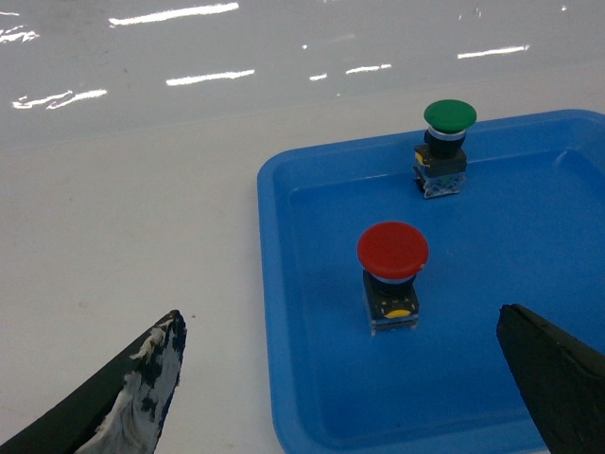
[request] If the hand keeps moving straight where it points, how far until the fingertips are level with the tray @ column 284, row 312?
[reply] Roughly 10.5 cm ahead of the tips.
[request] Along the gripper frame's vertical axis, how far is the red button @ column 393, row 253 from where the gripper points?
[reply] Shift 4.1 cm down.
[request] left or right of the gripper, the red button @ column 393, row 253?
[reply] Hmm, right.
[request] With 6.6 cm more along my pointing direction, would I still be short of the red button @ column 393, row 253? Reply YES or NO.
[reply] YES
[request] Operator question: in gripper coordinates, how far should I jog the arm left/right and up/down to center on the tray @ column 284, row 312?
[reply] Move the gripper 2.3 cm left and 9.1 cm down.
